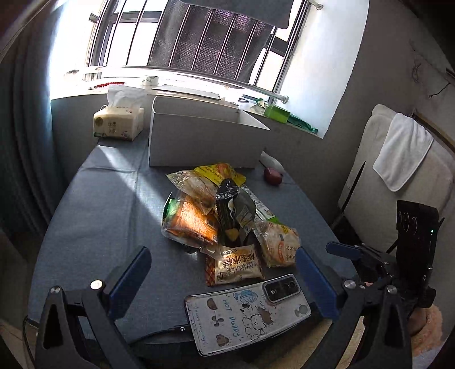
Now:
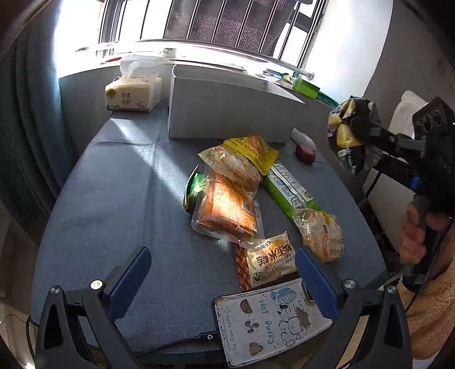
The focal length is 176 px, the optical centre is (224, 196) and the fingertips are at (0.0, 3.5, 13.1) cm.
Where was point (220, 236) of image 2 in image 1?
[184, 242]
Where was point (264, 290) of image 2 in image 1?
[227, 291]
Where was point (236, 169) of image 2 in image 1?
[195, 188]
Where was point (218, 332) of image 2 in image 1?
[189, 324]
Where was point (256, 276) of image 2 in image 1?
[220, 275]
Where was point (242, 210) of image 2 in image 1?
[205, 224]
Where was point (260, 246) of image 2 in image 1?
[224, 253]
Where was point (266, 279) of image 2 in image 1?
[228, 279]
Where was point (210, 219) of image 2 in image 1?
[176, 228]
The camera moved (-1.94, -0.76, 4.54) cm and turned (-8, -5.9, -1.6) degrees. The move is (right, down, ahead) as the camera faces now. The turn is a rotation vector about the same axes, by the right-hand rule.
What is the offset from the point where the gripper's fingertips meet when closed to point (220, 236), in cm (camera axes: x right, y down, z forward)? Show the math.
Match in image 1: (184, 242)
Lens distortion: too large to triangulate
Depth ≈ 16.9 cm
Right of the camera = (x − centre x) × depth / focal length = (220 − 224) × 16.9 / 176 = -0.4 cm
Down from the camera = (y − centre y) × depth / focal length = (236 − 196) × 16.9 / 176 = 3.8 cm
From the fingertips = (right, down, depth) − fingertips = (-0.4, 3.8, 16.9) − (0.0, 3.5, 13.1) = (-0.4, 0.3, 3.8) cm
Is that point where the fingertips would close? no
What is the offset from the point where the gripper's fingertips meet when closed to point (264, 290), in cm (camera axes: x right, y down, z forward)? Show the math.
Match in image 1: (227, 291)
Lens distortion: noticeable, but triangulation still works here
Corrected for the turn = (227, 291) rotated by (8, 5.9, 1.6) degrees = (242, 262)
Parallax in y = 262 − 290 = -28 px
Pixels from centre = 262 − 196 = 66 px
Depth = (focal length × move down − pixels from centre × move ahead) / parallax = (176 × (-0.76) − 66 × 4.54) / (-28) = (-133.76 − 299.64) / (-28) = -433.4 / (-28) = 15.5 cm
Right of the camera ≈ 4.0 cm
Down from the camera ≈ 9.5 cm
From the fingertips = (right, down, depth) − fingertips = (4.0, 9.5, 15.5) − (0.0, 3.5, 13.1) = (4.0, 6.0, 2.4) cm
Is that point where the fingertips would close? no
